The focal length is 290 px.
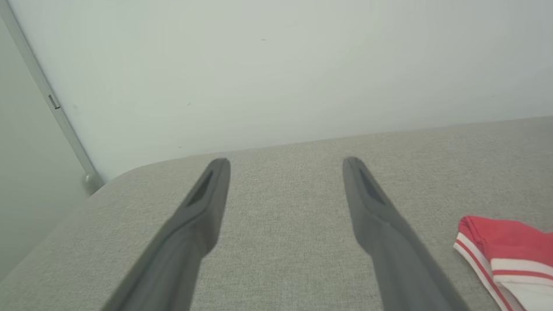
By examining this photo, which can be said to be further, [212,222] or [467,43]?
[467,43]

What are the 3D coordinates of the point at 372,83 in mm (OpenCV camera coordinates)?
(214, -160, 611)

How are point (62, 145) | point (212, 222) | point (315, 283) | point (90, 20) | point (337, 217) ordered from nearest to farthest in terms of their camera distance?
1. point (212, 222)
2. point (315, 283)
3. point (337, 217)
4. point (90, 20)
5. point (62, 145)

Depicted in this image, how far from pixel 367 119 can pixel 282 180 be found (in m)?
0.357

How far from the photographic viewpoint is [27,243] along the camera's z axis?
65.9cm

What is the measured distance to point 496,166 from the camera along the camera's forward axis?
0.317 metres

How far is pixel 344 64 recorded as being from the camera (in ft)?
1.971

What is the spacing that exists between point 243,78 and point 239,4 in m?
0.153

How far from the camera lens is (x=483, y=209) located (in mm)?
262

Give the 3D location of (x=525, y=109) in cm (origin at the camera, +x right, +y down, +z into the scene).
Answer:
(56.1, -10.2, 58.3)

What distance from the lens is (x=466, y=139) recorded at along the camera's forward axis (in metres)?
0.388

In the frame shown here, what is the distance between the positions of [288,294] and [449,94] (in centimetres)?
57.6

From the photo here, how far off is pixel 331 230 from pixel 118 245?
24.4 centimetres

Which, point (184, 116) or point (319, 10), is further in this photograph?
point (184, 116)

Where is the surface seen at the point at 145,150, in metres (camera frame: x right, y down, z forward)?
(-0.355, -0.015, 0.800)

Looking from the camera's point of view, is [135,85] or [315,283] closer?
[315,283]

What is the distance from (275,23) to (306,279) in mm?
513

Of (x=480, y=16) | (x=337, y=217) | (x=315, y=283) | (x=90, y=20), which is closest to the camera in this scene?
(x=315, y=283)

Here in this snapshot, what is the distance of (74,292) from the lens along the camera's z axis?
11.39 inches

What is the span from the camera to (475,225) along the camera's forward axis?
223mm

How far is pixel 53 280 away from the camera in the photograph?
1.033 feet

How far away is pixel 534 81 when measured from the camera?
0.552m

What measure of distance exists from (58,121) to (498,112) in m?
1.077
